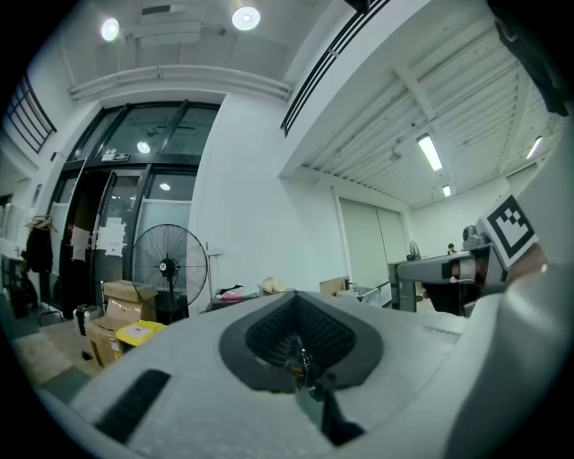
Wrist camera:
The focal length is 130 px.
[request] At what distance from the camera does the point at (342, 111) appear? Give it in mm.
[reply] 1046 millimetres
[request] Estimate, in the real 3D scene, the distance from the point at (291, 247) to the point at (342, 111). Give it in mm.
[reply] 1699 millimetres
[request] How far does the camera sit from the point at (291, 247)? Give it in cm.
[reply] 182.1 centimetres
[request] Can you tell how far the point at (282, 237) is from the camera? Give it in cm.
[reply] 180.3 centimetres
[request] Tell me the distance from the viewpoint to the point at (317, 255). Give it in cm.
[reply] 197.7 centimetres
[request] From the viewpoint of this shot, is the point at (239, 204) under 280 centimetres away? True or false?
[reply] true
